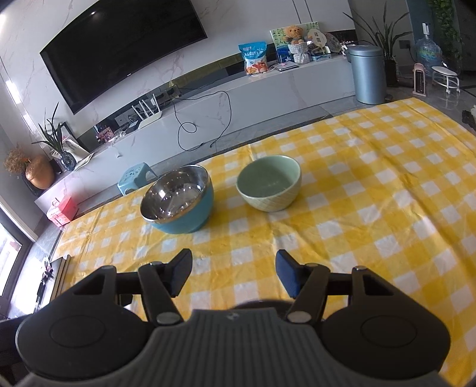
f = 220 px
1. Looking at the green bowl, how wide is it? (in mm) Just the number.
90
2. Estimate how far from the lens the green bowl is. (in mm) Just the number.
346
